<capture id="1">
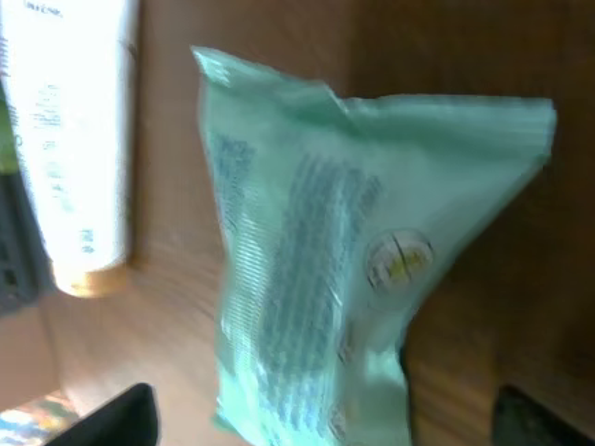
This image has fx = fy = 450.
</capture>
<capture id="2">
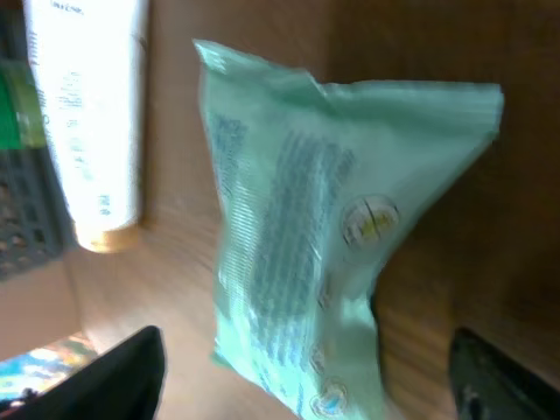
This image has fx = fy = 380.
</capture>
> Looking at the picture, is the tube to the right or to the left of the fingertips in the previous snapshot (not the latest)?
left
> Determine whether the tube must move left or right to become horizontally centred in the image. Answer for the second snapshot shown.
right
